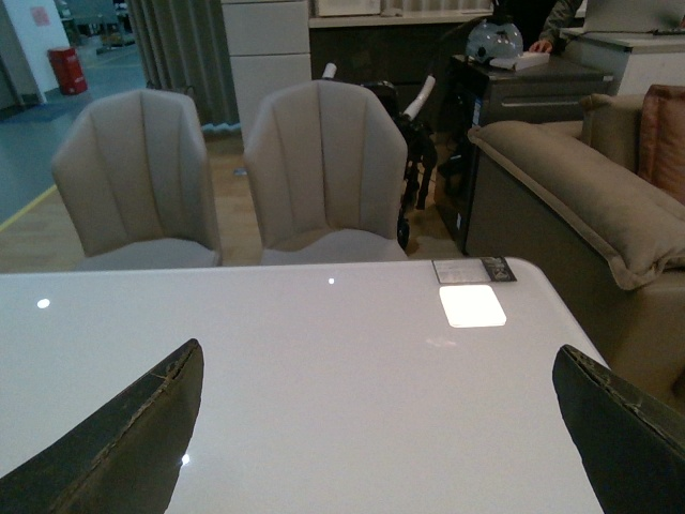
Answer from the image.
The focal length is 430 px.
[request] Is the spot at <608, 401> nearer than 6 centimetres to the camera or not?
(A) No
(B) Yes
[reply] (A) No
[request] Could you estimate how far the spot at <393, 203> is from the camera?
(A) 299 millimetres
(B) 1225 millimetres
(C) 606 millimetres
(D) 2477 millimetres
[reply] (B) 1225 millimetres
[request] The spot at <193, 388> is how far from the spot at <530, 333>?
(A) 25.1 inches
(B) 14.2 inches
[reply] (A) 25.1 inches
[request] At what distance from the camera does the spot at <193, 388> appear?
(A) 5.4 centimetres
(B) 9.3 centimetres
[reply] (B) 9.3 centimetres
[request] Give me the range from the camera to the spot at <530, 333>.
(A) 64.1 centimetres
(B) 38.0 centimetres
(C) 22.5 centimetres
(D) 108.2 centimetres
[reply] (A) 64.1 centimetres
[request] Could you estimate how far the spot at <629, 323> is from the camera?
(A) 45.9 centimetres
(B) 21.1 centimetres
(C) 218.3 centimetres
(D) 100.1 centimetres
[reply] (D) 100.1 centimetres
